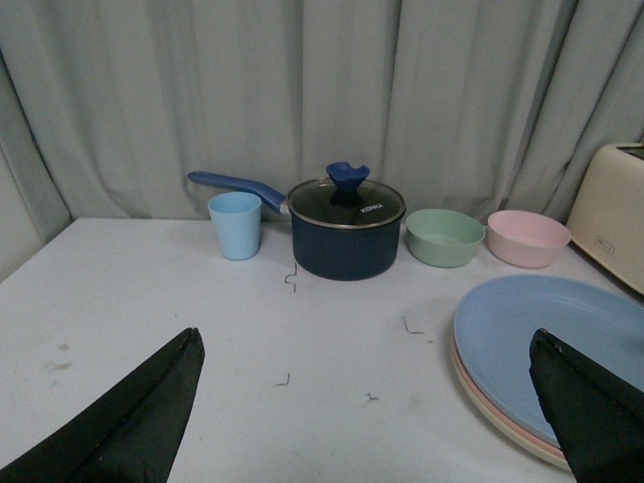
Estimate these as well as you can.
foreground pick, the beige plate at pixel (503,417) vs pixel (53,277)	beige plate at pixel (503,417)
farther from camera (pixel (255,171) vs pixel (377,429))	pixel (255,171)
pixel (310,394) distance to camera (millimeters)	395
pixel (50,168) depth estimate (millimeters)	634
pixel (422,19) depth (millimeters)	501
pixel (112,134) distance from viewpoint (millimeters)	604
